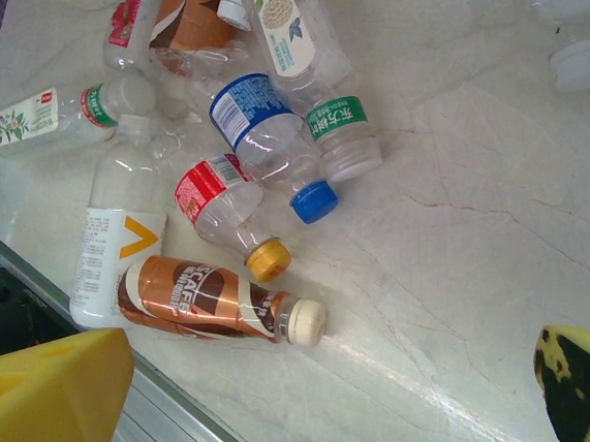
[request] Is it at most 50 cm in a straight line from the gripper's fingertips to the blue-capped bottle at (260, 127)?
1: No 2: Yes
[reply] 2
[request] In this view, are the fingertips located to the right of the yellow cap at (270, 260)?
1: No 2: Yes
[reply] 2
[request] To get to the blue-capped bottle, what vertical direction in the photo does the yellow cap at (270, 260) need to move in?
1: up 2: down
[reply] 1
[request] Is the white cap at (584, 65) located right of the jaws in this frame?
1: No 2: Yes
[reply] 2
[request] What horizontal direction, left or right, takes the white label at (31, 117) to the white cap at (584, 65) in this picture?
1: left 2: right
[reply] 2
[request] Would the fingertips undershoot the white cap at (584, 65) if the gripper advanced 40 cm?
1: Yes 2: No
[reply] 2
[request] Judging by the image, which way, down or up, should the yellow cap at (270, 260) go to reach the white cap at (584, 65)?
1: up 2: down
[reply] 1
